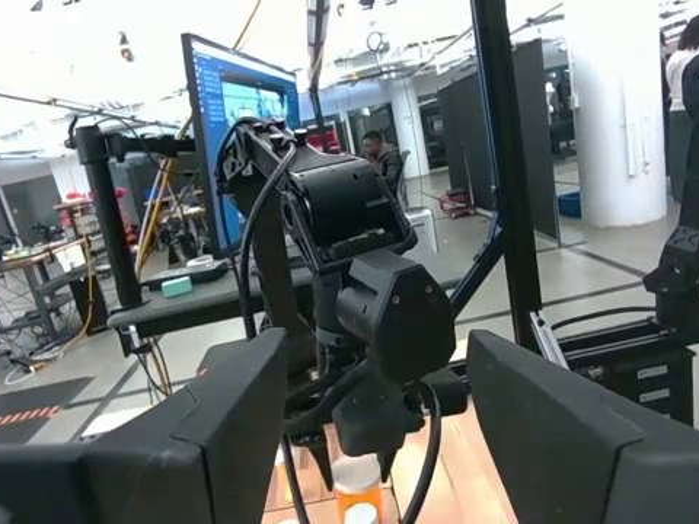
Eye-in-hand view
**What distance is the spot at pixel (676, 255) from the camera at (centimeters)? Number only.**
68.8

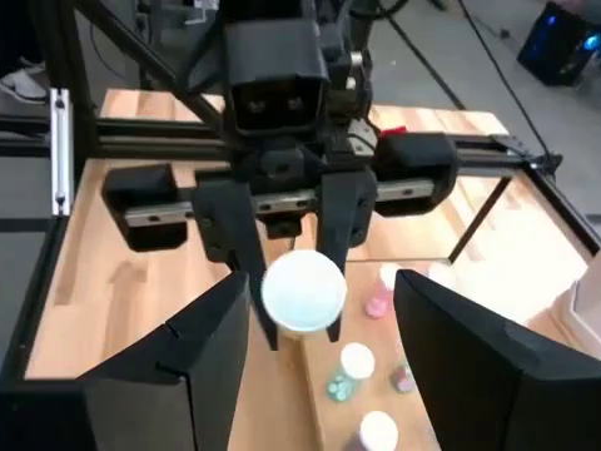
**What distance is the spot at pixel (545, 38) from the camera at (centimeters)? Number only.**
304.0

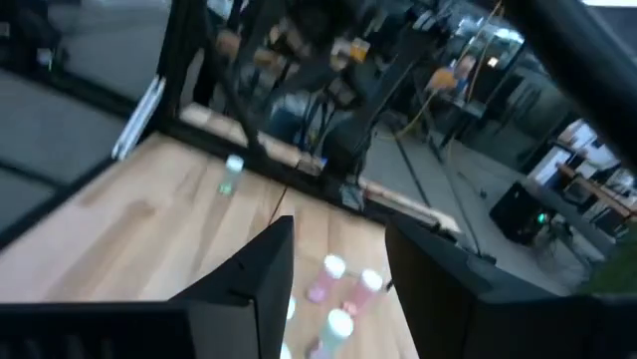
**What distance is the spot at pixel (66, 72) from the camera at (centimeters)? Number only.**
61.0

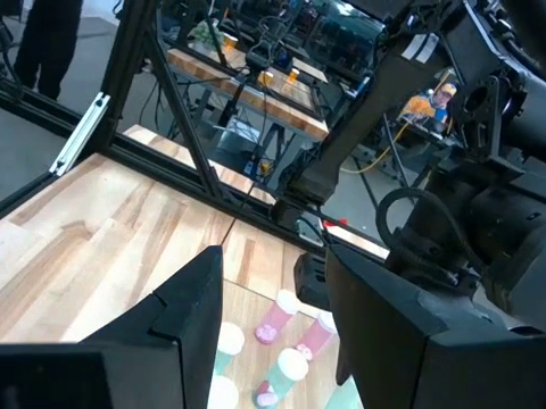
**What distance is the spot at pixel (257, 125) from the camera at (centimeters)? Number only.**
287.9

